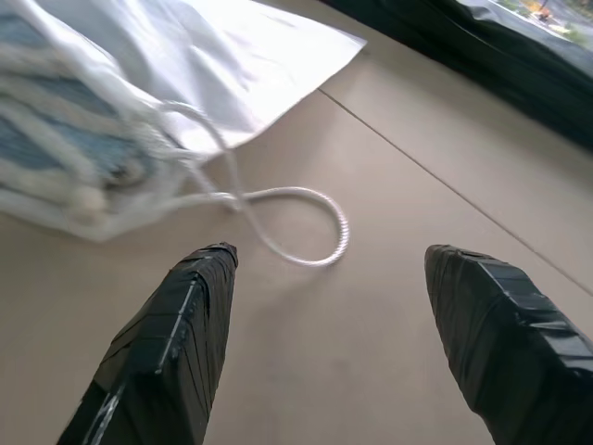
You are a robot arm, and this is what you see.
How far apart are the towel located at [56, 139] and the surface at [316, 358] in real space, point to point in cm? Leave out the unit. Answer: 11.5
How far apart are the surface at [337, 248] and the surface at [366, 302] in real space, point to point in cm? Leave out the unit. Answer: 2.7
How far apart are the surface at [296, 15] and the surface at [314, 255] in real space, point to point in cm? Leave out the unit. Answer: 21.9
